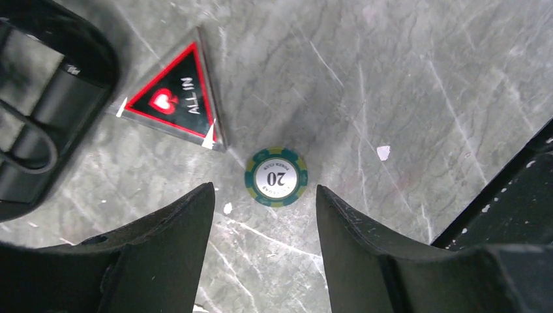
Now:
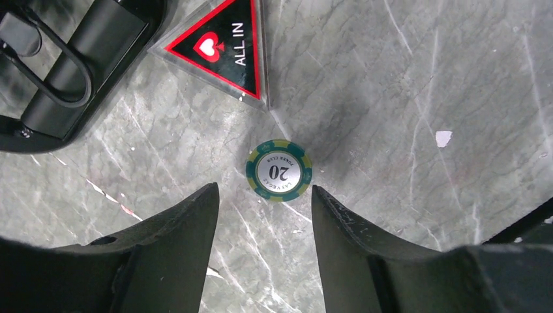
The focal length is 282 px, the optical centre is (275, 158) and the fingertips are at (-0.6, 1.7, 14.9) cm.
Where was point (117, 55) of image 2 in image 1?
[78, 119]
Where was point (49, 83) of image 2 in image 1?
[13, 153]
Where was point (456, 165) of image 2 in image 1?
[400, 174]
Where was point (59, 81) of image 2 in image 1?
[23, 150]
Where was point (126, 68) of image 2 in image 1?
[88, 129]
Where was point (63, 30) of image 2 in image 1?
[24, 103]
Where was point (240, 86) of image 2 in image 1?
[197, 132]
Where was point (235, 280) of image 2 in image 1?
[220, 312]
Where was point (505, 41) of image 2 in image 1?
[416, 66]
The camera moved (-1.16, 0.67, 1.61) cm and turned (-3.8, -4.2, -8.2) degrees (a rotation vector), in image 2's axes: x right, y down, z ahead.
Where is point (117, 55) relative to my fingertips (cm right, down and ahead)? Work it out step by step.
In image 1: (78, 119)
Lens distortion: small
Corrected for the turn = (78, 119) rotated by (3.8, 4.2, 8.2) degrees = (113, 77)
Parallax in y = 77 - 55 = 22 px
Pixels from centre = 77 - 158 = -81 px
Depth = (focal length × move down - pixels from centre × move ahead) / parallax = (282 × 0.67 - (-81) × 1.61) / 22 = (188.94 - (-130.41)) / 22 = 319.35 / 22 = 14.5 cm
Right of the camera = (x - centre x) × depth / focal length = (117 - 275) × 14.5 / 282 = -8.1 cm
Down from the camera = (y - centre y) × depth / focal length = (55 - 158) × 14.5 / 282 = -5.3 cm
Offset = (right, down, depth) - fingertips = (-8.1, -5.3, 14.5) - (-0.6, 1.7, 14.9) = (-7.5, -7.0, -0.4) cm
If I closed now, would that point be between the fingertips? no
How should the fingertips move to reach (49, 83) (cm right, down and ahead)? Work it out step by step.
In image 1: (13, 153)
Lens distortion: small, but the shift is too small to rely on once the turn is undone
Estimated depth ≈ 14.2 cm
Right of the camera ≈ -11.6 cm
Down from the camera ≈ -3.8 cm
Offset = (right, down, depth) - fingertips = (-11.6, -3.8, 14.2) - (-0.6, 1.7, 14.9) = (-11.0, -5.5, -0.7) cm
If I closed now, would that point be between the fingertips? no
